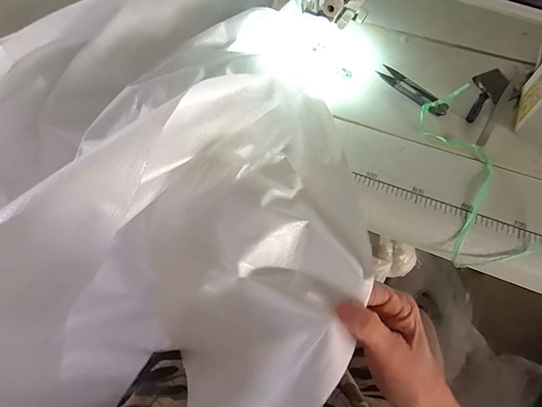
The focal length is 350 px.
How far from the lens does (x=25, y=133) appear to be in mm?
412

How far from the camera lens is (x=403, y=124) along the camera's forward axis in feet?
1.312

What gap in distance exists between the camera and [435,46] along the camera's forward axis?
0.465m

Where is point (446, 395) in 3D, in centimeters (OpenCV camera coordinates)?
(13.4, 14.7, 26.8)

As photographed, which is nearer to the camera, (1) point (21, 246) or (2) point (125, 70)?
(1) point (21, 246)

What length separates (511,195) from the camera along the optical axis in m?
0.362

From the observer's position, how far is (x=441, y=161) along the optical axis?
38.0 cm

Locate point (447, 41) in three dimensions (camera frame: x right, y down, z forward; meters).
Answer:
(0.238, -0.218, 0.473)

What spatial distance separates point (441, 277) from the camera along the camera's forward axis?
92.0cm

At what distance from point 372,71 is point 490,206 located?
0.211 m

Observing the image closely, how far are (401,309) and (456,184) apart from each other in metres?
0.165

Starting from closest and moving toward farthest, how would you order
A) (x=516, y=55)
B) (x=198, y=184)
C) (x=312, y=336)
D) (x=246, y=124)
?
(x=312, y=336) < (x=198, y=184) < (x=246, y=124) < (x=516, y=55)

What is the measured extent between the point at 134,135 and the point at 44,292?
15.9 cm

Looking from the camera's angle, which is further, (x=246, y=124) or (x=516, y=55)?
(x=516, y=55)

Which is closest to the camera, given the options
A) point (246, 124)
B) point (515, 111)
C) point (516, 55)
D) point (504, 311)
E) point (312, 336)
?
point (312, 336)

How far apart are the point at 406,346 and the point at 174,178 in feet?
0.788

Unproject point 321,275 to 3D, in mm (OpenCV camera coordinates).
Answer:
(45, 63, 310)

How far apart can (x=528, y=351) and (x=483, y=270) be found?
2.491 feet

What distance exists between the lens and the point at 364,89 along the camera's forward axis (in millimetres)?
428

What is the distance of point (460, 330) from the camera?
78.3 centimetres

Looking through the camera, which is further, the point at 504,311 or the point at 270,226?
the point at 504,311

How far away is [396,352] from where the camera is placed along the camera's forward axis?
26.3cm

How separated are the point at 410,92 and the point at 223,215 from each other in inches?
11.14
